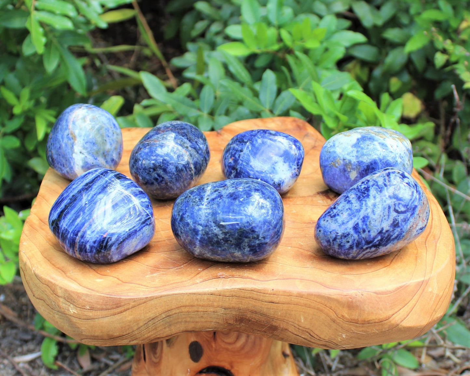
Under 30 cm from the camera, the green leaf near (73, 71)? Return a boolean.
False
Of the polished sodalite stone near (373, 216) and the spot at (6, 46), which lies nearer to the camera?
The polished sodalite stone near (373, 216).
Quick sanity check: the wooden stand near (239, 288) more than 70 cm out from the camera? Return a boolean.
False
